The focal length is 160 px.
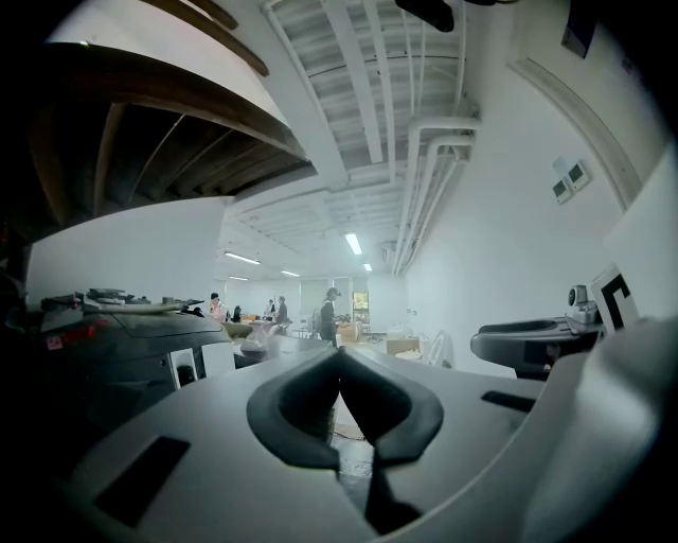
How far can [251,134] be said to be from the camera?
2.182ft

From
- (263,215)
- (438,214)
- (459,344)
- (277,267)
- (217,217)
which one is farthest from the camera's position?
(277,267)

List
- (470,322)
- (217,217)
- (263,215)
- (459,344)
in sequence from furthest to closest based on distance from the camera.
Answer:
(263,215) → (217,217) → (459,344) → (470,322)

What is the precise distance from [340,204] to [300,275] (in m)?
3.17

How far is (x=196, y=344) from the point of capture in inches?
14.58

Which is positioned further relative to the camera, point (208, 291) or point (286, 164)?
point (208, 291)

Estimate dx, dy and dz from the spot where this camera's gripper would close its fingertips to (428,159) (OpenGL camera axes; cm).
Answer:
(80.8, 103.0, -104.1)

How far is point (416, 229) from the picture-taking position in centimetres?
285.9

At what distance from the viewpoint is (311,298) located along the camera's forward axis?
16.566 ft

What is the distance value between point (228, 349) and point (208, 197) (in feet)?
6.39

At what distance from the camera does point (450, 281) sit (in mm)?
1891

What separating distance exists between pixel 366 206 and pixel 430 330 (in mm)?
2629

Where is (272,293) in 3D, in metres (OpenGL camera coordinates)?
(-2.168, -0.826, -5.137)

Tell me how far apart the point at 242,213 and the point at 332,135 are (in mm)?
1778

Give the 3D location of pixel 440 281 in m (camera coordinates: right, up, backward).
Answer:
(1.646, -0.205, -2.298)

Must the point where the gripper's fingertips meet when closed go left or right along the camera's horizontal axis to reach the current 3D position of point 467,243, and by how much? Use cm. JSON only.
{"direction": "right", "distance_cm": 135.0}

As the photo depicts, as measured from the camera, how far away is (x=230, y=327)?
1.47 m

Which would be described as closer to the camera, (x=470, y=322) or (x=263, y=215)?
(x=470, y=322)

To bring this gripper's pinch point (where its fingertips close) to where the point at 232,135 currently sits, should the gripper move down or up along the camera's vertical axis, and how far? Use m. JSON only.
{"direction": "up", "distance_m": 0.938}

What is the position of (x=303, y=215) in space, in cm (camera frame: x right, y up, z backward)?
(-60.9, 95.9, -278.2)

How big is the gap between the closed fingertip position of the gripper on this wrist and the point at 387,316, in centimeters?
569.0

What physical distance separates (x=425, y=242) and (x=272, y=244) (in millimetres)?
3537

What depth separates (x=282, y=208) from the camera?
2.53 m

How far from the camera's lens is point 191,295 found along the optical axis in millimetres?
1457

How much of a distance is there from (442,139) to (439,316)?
2.45 m

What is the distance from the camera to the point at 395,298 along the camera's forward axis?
5355 mm

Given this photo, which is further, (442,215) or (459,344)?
(442,215)
